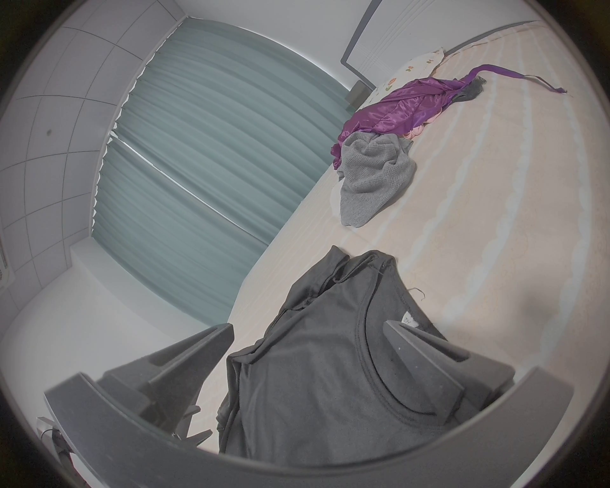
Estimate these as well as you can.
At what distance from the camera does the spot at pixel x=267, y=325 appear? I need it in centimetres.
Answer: 39.5 centimetres or so.
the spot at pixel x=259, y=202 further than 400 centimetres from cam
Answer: No.
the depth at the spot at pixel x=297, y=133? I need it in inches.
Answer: Looks like 51.1 inches.
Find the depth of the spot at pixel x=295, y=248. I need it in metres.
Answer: The depth is 0.590 metres.
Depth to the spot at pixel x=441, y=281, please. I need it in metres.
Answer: 0.122 metres or so.
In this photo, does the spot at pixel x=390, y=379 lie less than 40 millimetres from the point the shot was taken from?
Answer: No.
